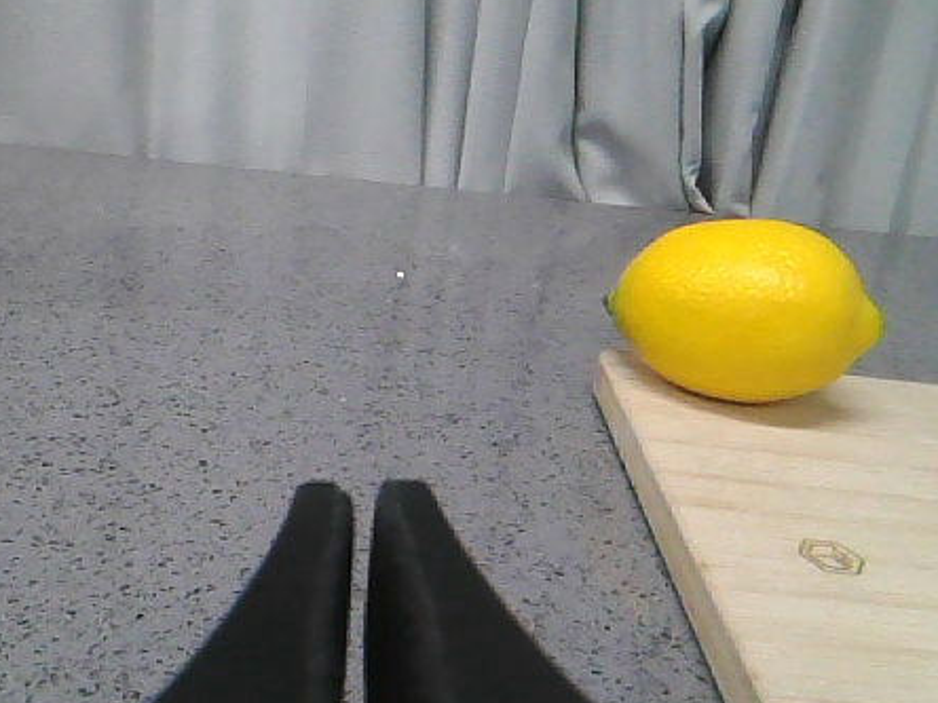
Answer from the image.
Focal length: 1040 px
Query: gripper to the lemon: go left or go right?
Result: Right.
Query: How much further along its pointing direction must the tool tip go to reach the level of the lemon?
Result: 23 centimeters.
